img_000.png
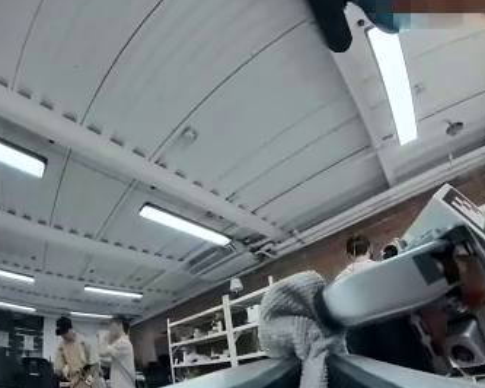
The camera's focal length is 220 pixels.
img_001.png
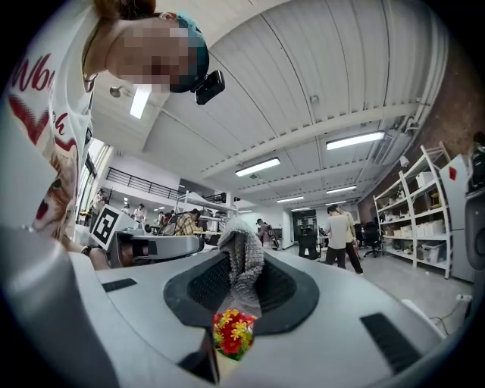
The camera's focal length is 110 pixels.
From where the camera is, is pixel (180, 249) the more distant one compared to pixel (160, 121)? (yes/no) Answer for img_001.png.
No
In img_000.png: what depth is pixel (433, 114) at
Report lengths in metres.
1.94 m
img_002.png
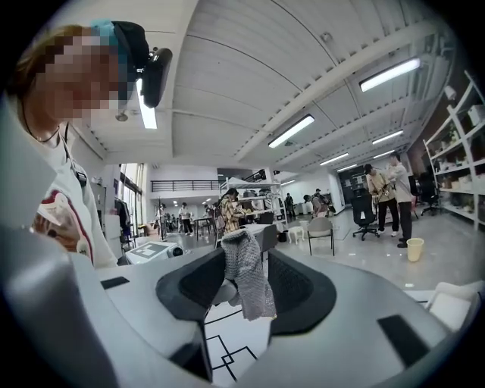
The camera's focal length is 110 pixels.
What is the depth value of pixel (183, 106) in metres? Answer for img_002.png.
1.57 m
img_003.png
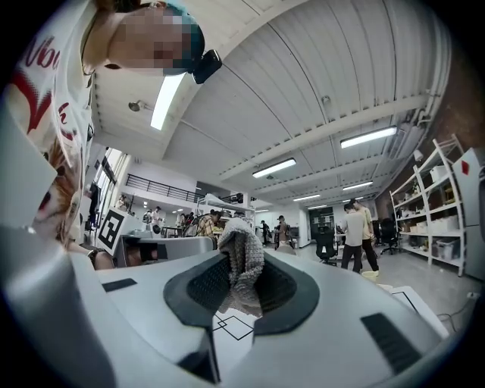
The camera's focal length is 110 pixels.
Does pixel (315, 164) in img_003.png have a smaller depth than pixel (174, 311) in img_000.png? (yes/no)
Yes
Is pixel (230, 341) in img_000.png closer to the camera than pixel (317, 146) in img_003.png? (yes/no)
No
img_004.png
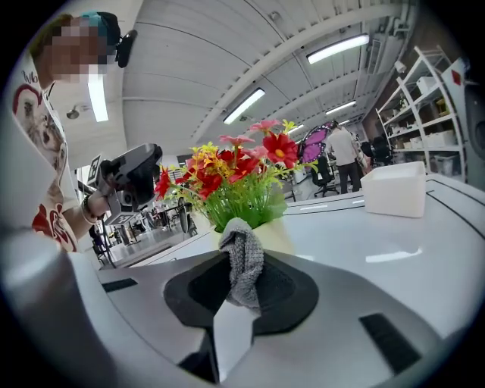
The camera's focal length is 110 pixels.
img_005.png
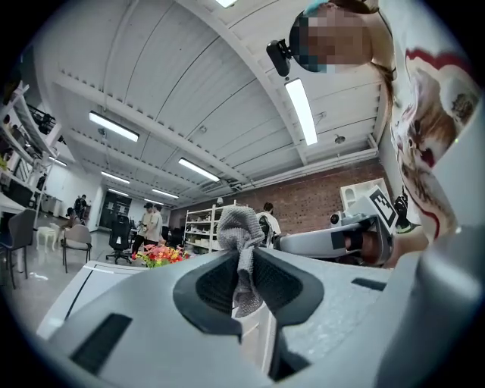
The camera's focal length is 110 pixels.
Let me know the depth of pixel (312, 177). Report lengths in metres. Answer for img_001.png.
3.53 m
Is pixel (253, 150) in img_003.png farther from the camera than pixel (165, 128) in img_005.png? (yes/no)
Yes
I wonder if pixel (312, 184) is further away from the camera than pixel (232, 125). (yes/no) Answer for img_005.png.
Yes
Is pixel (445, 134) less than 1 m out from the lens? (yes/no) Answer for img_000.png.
No
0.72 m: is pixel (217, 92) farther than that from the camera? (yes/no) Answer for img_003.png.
Yes
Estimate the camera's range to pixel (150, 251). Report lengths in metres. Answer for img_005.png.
0.31 m
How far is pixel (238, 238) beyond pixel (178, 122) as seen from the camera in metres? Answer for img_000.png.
1.75 m
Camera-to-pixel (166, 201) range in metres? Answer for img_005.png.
5.32 m
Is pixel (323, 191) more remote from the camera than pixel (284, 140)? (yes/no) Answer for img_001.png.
Yes
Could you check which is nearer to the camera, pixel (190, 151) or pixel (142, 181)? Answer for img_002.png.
Pixel (190, 151)
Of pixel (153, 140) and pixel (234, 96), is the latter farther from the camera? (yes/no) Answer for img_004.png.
No
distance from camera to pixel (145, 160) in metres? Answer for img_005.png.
2.94 m
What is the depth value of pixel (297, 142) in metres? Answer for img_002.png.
3.34 m
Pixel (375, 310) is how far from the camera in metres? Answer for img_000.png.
0.09 m
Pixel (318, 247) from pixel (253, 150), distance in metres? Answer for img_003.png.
3.03 m
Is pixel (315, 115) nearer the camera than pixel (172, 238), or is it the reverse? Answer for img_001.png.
Pixel (172, 238)
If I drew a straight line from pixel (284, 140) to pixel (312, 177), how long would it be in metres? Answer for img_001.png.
2.10 m
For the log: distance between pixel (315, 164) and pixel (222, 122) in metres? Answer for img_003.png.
2.86 m
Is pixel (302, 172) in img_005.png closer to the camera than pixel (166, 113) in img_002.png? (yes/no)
No
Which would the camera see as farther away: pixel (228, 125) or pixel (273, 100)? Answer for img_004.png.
Pixel (228, 125)
